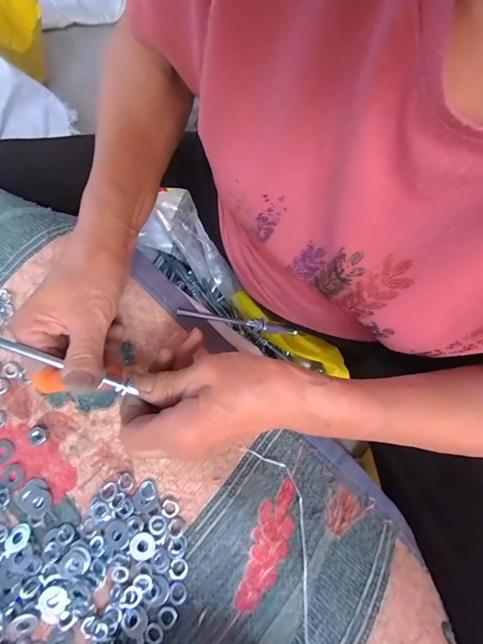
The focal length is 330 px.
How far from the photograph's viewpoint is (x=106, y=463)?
0.27 metres

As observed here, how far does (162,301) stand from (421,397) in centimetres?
23.4

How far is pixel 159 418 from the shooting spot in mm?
203

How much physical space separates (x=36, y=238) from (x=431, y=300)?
1.114 feet

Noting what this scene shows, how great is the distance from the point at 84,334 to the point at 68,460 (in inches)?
5.01

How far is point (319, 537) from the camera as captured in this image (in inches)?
10.20

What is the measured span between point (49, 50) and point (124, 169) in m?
1.25

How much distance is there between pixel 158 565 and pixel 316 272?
0.847 ft

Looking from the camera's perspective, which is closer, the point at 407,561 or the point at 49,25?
the point at 407,561

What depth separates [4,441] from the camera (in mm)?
279

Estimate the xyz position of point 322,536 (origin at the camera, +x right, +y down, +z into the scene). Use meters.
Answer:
(0.063, 0.167, 0.260)

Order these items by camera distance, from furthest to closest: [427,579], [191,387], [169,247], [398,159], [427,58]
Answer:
[169,247] → [427,579] → [191,387] → [398,159] → [427,58]

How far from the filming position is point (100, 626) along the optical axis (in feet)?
0.77

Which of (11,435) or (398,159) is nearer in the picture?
(398,159)

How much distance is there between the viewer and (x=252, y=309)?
1.340 ft

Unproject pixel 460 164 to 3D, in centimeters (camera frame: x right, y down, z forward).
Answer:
(10.6, -7.6, 16.0)

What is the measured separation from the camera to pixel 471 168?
15.9cm

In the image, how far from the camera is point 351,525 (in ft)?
0.89

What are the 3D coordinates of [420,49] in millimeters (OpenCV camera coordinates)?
(76, -115, 140)

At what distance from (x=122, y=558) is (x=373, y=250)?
285 millimetres

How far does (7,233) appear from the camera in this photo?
0.31 meters

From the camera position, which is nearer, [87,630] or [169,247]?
[87,630]

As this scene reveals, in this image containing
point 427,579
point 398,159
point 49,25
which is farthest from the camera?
point 49,25
